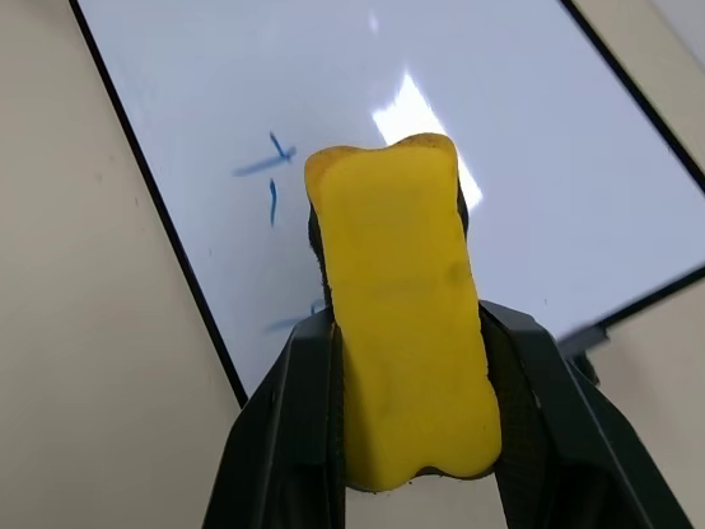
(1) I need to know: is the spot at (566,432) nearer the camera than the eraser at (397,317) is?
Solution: Yes.
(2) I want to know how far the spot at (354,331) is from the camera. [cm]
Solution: It's 8.5 centimeters away.
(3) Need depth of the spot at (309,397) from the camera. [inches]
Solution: 2.7 inches or so.
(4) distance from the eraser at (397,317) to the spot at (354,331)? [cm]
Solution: That's roughly 0.8 centimeters.
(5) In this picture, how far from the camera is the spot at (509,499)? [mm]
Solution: The camera is 76 millimeters from the spot at (509,499).
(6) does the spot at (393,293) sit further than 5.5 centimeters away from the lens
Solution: Yes.
